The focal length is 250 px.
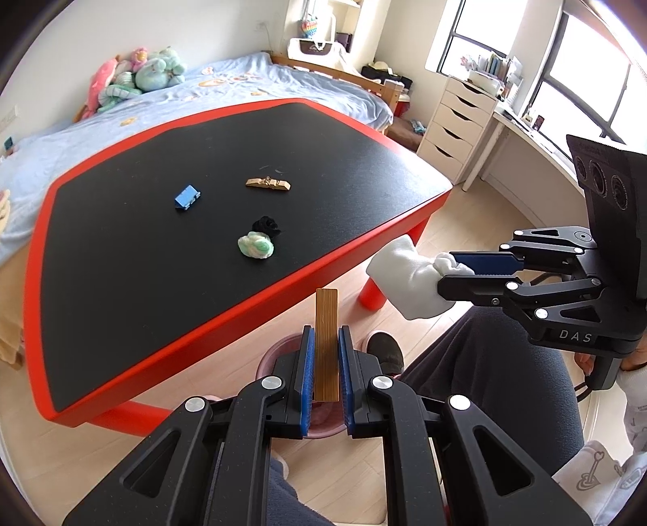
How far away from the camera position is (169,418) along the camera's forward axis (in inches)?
2.23

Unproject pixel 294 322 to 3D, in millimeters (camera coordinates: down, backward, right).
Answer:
(138, -701, -91)

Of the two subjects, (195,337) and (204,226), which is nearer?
(195,337)

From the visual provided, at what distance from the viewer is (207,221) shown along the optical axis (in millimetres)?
254

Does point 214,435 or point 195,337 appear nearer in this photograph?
point 214,435

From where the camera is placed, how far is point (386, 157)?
1.366 ft

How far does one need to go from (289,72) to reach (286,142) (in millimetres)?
1095

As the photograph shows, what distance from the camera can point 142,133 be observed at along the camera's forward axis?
1.218 ft

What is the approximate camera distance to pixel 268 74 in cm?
102.5

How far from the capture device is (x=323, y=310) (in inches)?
5.06

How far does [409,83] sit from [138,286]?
237.1 cm

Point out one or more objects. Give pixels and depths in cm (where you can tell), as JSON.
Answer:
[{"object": "dark shoe", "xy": [384, 352], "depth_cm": 64.3}, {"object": "flat wooden stick", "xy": [326, 332], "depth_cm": 12.3}, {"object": "pink bin", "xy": [268, 364]}]

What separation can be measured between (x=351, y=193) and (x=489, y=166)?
6.204ft

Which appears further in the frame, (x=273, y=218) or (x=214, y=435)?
(x=273, y=218)

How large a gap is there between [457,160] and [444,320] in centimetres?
109.8

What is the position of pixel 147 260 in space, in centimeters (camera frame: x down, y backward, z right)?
(-1.4, -21.1, -18.7)

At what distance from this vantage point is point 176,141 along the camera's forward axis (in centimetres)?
35.6

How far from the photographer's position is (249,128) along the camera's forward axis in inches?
16.16
